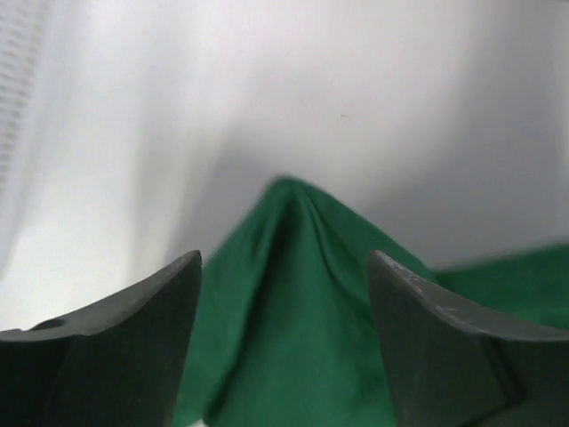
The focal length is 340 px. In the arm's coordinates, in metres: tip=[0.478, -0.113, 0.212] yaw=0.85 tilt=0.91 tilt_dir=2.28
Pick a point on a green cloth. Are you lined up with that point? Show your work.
Green cloth: at (283, 355)
Where the gripper would land, going straight down: (255, 239)
Offset right in the picture ≈ 0.023 m
Offset up in the picture ≈ -0.099 m
Picture right, in the arm's axes = (cos(yaw), sin(yaw)) = (cos(0.85), sin(0.85)) = (0.660, 0.751)
Picture up, in the arm's axes = (-sin(yaw), cos(yaw)) = (-0.751, 0.660)
Move = offset right × picture right + offset up × picture up = 0.023 × (0.660, 0.751) + (-0.099) × (-0.751, 0.660) = (0.090, -0.048) m
Target = tip + move = (0.478, -0.113) + (0.090, -0.048) = (0.568, -0.161) m
Distance to move = √(0.090² + (-0.048)²) = 0.102 m
Lined up (within 0.02 m)? 0.102 ≥ 0.02, so no
